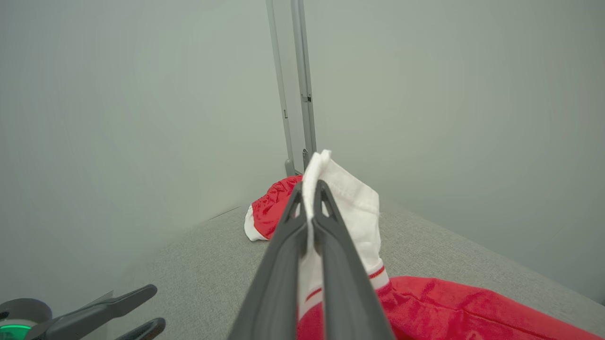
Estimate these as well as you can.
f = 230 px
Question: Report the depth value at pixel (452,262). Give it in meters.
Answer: 0.308 m

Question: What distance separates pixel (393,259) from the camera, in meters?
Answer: 0.321 m

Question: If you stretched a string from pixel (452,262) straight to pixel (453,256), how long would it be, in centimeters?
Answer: 1.2 cm

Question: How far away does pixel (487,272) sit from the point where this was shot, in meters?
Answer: 0.287 m

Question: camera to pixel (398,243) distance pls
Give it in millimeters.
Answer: 350 mm

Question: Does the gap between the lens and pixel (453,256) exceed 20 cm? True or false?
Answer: true

